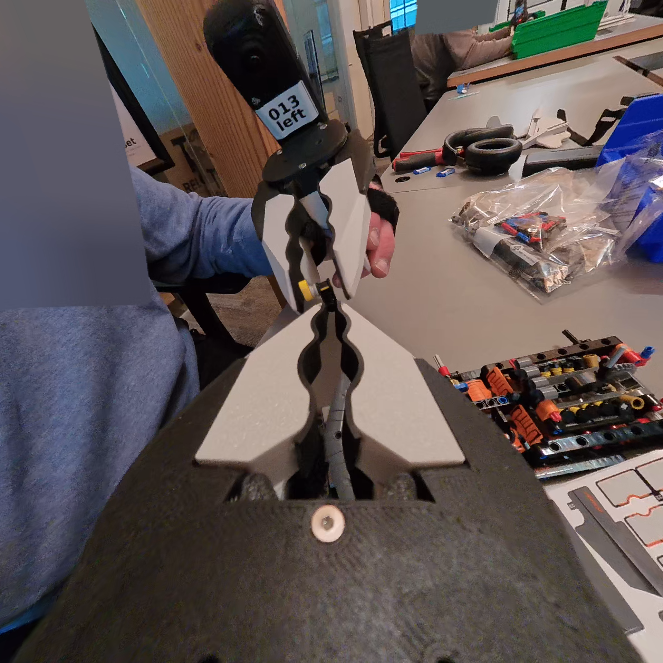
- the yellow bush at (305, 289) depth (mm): 149
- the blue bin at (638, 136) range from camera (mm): 355
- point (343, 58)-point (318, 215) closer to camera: point (318, 215)
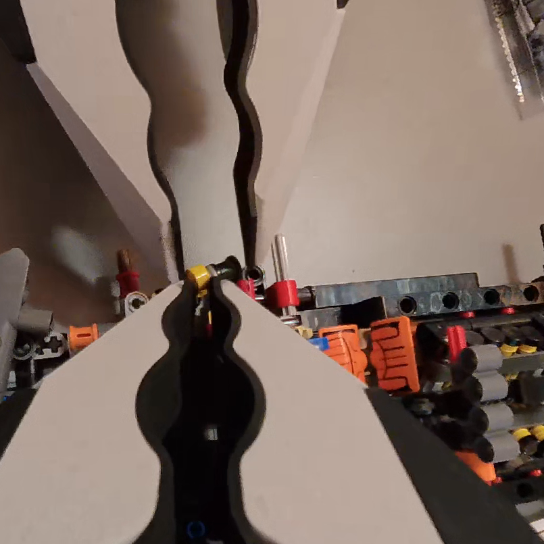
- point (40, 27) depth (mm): 112
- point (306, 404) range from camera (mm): 91
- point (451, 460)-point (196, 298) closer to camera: point (451, 460)
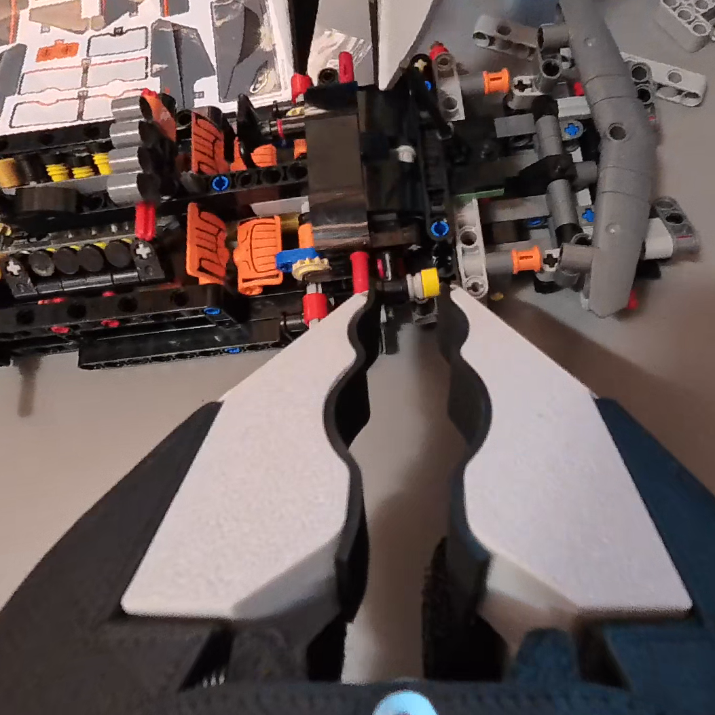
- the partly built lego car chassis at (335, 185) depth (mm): 154
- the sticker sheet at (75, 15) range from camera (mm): 237
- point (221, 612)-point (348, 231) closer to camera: point (221, 612)
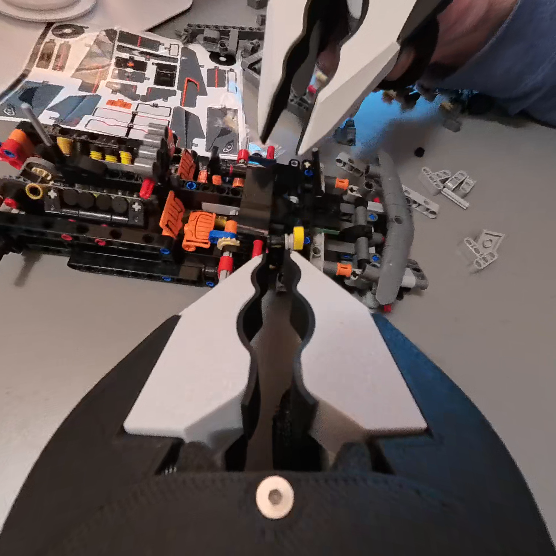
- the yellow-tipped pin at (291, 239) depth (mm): 147
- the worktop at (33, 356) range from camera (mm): 145
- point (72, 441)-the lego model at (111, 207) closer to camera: point (72, 441)
